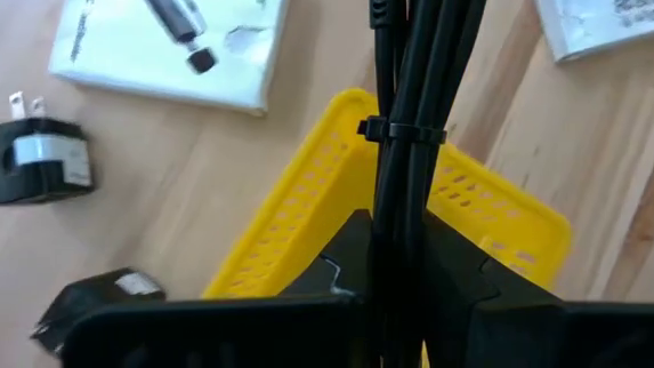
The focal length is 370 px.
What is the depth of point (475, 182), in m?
0.15
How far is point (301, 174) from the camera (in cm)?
15.2
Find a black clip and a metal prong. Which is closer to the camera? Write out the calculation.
Black clip: pixel (379, 129), depth ≈ 8.8 cm
Metal prong: pixel (21, 109), depth ≈ 18.6 cm
Compare the depths: 8.8 < 18.6
Closer: black clip
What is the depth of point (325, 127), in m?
0.15
